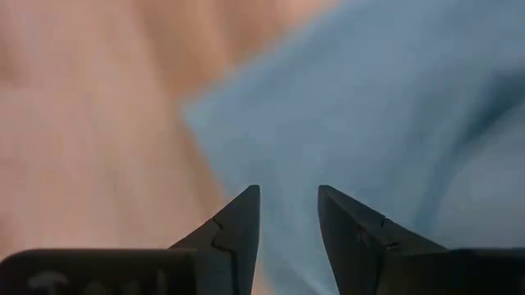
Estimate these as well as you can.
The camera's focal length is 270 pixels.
> Tell me the distance between the camera and the light blue towel near (374,111). I need it in cm.
As far as I can tell, the light blue towel near (374,111) is 14.2 cm from the camera.
> Work out how far left or right the light blue towel near (374,111) is from the claw. I need it in cm.
The sideways correction needed to align the end effector with the light blue towel near (374,111) is 4.9 cm right.
